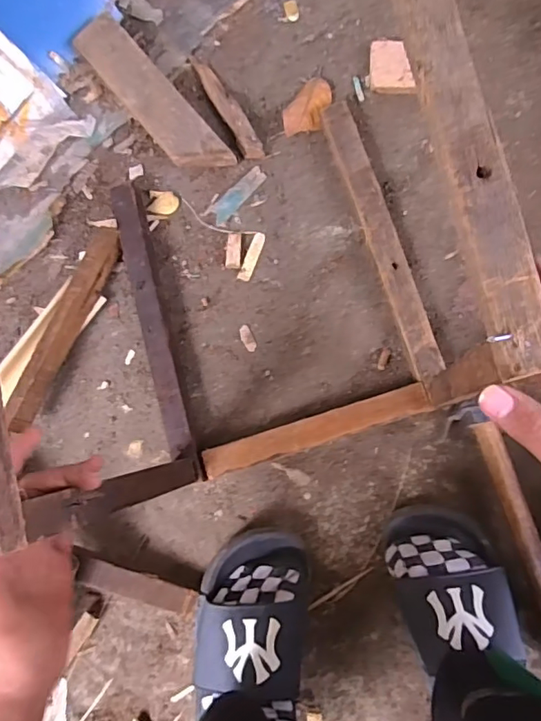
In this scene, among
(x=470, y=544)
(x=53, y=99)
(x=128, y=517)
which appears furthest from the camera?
(x=53, y=99)

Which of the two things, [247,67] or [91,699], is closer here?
[91,699]

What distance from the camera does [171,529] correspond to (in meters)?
0.567

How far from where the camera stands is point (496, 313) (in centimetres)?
28.7

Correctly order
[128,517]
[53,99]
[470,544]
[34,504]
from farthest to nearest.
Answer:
[53,99]
[128,517]
[470,544]
[34,504]

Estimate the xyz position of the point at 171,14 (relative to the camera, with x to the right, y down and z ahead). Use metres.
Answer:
(-0.122, -0.428, 0.638)

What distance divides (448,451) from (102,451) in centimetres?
38.3

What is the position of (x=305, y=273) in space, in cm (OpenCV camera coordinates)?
(4.0, -9.9, 59.2)

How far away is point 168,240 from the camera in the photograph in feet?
2.000

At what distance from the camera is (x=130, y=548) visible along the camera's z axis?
0.556 m

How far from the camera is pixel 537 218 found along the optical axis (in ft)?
1.889

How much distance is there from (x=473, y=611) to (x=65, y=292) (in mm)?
522

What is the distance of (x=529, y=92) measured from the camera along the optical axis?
23.28 inches

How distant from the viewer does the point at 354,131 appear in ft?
1.880

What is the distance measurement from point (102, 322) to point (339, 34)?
1.461 feet

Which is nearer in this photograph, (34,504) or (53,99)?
(34,504)

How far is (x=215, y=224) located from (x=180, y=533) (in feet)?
1.168

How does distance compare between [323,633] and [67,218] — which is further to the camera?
[67,218]

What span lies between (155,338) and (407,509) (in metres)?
0.323

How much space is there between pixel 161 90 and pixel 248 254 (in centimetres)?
20.9

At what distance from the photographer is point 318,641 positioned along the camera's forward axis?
1.782 feet

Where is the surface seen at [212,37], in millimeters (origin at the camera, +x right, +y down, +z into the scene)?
(-70, -395, 630)

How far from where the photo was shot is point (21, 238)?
0.622 metres
